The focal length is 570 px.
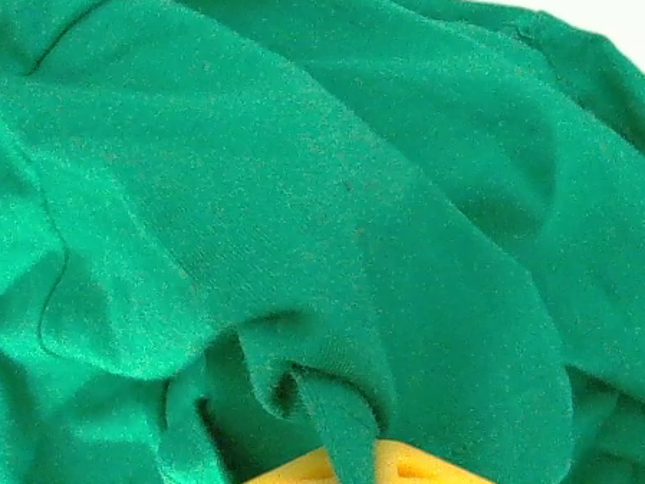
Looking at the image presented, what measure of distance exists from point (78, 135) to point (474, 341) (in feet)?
0.346

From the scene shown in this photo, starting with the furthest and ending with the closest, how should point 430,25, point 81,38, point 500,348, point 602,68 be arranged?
point 602,68, point 430,25, point 81,38, point 500,348

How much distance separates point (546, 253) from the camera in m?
0.164

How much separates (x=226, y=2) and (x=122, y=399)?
0.435 ft

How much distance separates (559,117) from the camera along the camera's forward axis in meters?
0.168

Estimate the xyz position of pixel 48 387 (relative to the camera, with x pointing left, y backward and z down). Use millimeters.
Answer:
(90, -189, 48)

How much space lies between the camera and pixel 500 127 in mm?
168

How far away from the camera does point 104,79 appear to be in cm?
15.0

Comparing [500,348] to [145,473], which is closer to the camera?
[500,348]

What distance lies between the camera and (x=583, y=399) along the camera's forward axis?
0.547ft

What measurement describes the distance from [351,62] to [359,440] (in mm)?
122

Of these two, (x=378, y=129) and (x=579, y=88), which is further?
(x=579, y=88)

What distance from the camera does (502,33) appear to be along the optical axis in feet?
0.702

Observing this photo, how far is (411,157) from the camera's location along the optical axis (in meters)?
0.165

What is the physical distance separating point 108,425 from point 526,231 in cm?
14.6

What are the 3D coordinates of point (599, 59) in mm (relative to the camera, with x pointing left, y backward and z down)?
(-103, -205, -68)

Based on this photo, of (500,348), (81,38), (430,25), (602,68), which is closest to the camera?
(500,348)

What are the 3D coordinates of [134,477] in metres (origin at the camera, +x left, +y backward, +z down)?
(0.062, -0.186, 0.078)

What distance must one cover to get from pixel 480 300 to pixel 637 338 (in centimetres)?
5.8

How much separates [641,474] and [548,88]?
0.133m

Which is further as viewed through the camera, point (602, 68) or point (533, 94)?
point (602, 68)

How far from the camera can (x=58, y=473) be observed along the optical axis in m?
0.197

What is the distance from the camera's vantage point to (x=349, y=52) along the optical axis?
7.17 inches
